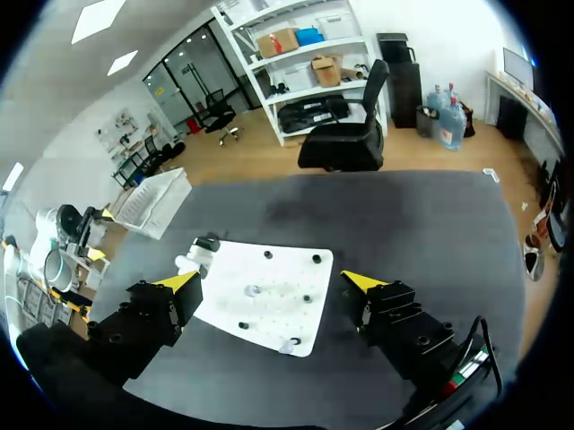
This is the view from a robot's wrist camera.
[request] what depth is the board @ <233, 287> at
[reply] 0.288 m
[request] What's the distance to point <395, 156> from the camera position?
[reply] 1.376 m
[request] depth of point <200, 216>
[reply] 0.471 m
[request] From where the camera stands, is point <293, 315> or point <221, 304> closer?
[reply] point <293, 315>
